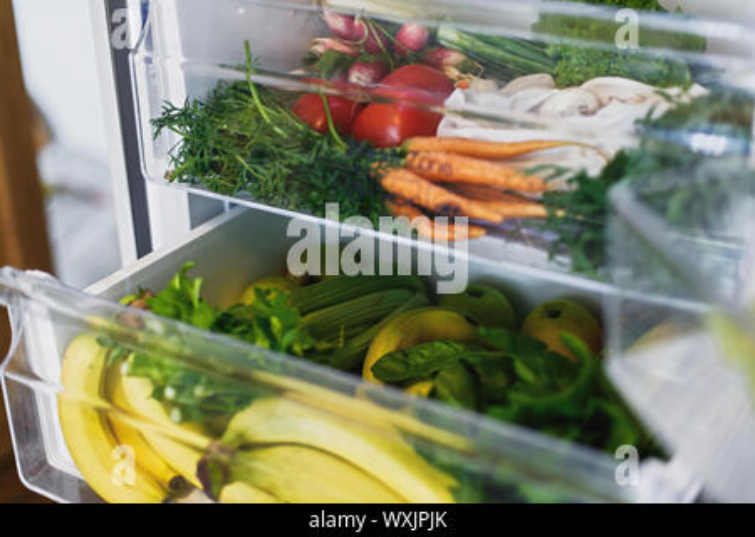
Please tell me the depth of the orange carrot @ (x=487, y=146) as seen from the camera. 86.1 cm
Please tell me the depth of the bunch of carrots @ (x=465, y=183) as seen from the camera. 87.1 cm
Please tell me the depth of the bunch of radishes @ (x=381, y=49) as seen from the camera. 101.5 cm
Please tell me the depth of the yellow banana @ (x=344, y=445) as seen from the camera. 79.1 cm
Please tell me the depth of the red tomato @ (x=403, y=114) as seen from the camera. 91.2 cm
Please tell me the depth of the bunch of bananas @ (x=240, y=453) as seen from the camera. 82.3 cm
